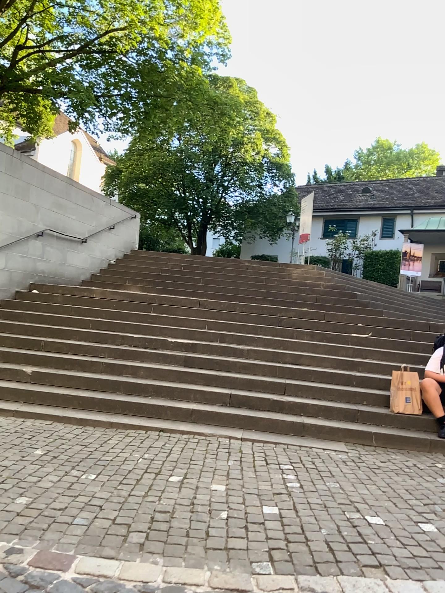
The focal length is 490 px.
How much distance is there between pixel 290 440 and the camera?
4797 millimetres

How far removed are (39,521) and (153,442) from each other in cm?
169

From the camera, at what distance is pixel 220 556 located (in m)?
2.60

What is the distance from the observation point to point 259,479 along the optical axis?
3688 mm

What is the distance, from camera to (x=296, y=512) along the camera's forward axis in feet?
10.4

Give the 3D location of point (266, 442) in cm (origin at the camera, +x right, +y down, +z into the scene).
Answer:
(43, 145, 468)

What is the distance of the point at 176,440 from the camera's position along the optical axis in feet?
15.0

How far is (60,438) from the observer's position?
4.34 metres

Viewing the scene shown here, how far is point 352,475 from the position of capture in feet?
12.9

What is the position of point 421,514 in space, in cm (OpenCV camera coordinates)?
(134, 150, 329)

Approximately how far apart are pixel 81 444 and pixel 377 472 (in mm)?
2499

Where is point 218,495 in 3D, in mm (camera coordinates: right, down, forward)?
(-26, 1396, 3340)

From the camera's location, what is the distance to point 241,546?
2.70 m

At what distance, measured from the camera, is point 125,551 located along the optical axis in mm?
2562
